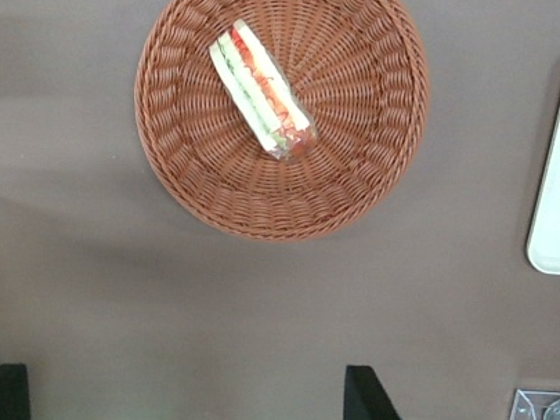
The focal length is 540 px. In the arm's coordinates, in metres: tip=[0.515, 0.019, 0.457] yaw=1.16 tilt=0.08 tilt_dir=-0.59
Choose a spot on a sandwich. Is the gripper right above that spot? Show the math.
Sandwich: pixel (262, 89)
Spot straight below the gripper: (222, 152)
Offset right in the picture ≈ 0.039 m
Offset up in the picture ≈ 0.071 m
Picture right, in the arm's axes = (cos(yaw), sin(yaw)) = (cos(1.16), sin(1.16)) = (0.399, 0.917)
Picture up, in the arm's axes = (-sin(yaw), cos(yaw)) = (-0.917, 0.399)
Move = offset right × picture right + offset up × picture up = 0.039 × (0.399, 0.917) + 0.071 × (-0.917, 0.399) = (-0.050, 0.064) m
New position = tip + move = (0.515, 0.019) + (-0.050, 0.064) = (0.465, 0.083) m
Distance to move = √((-0.050)² + 0.064²) = 0.081 m
Lined up (within 0.02 m)? 0.081 ≥ 0.02, so no
